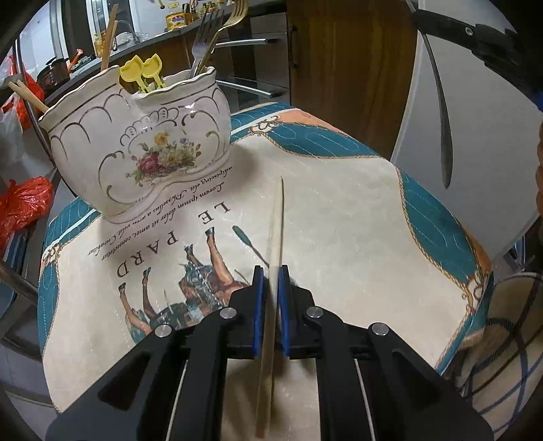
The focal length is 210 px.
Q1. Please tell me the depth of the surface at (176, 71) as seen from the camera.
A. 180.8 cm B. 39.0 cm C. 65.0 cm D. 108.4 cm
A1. D

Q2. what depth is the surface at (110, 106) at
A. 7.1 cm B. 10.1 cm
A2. B

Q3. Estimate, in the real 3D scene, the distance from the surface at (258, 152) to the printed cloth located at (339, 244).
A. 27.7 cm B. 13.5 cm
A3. B

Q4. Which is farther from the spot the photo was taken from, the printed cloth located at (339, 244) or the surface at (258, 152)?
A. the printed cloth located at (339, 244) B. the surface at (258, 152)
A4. B

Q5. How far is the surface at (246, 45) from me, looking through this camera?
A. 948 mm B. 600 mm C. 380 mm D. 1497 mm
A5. B

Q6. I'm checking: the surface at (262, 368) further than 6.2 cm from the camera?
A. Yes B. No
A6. A

